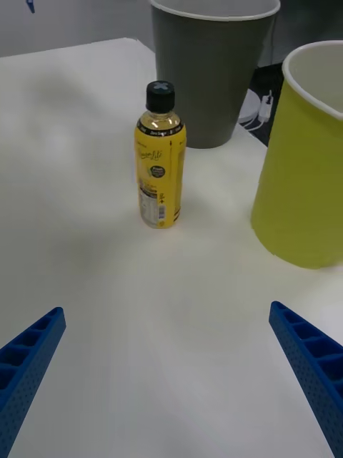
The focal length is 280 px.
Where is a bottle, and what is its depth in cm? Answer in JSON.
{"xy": [160, 157], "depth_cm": 33.3}
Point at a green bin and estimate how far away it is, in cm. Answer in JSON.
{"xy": [304, 157], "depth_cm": 28.9}
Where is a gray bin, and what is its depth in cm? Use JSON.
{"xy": [211, 68], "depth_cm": 43.3}
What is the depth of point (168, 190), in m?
0.377
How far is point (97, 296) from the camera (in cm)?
36.5
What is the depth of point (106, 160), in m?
0.538
